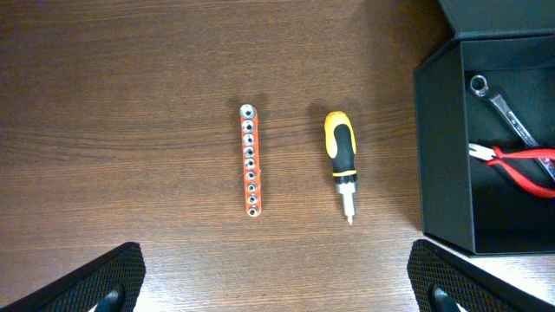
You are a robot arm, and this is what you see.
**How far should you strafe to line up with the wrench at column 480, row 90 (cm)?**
It comes to 21.8cm right.

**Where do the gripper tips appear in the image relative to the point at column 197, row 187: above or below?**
The gripper tips appear below the point at column 197, row 187 in the image.

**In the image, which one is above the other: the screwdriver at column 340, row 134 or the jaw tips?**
The screwdriver at column 340, row 134 appears above the jaw tips in the image.

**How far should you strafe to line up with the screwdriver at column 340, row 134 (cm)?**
It comes to 6.3cm right.

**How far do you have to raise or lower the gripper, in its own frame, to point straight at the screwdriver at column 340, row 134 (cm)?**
It's 3.2cm down in the gripper's frame.

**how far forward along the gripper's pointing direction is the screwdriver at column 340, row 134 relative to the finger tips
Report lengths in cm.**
19.4cm along the approach axis.

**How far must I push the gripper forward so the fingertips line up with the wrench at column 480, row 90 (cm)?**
23.0cm or so.

